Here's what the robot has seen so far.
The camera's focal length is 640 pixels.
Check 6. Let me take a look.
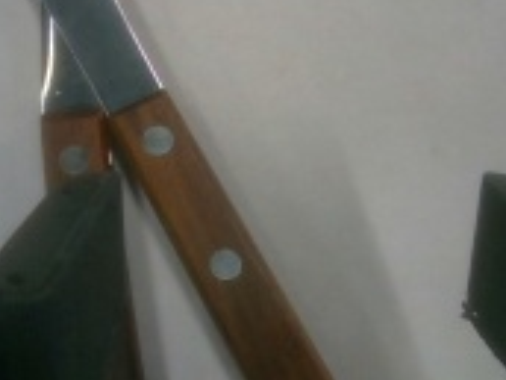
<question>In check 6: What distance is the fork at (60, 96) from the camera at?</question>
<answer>Estimated at 13.5 cm.</answer>
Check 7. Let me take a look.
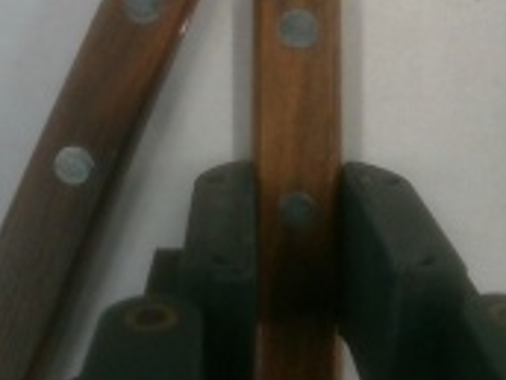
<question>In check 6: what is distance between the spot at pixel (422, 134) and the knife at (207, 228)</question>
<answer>Roughly 5.2 cm.</answer>
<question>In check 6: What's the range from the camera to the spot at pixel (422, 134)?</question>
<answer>I'd say 14.1 cm.</answer>
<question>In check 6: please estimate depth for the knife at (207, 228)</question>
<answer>The camera is 12.9 cm from the knife at (207, 228).</answer>
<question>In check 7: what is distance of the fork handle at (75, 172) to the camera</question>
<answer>The fork handle at (75, 172) sits about 10.3 cm away.</answer>
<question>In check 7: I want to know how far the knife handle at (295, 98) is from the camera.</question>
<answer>Roughly 8.7 cm from the viewpoint.</answer>
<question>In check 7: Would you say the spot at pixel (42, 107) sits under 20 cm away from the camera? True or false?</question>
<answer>True.</answer>
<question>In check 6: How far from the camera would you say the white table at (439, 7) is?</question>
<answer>It's about 14.5 cm away.</answer>
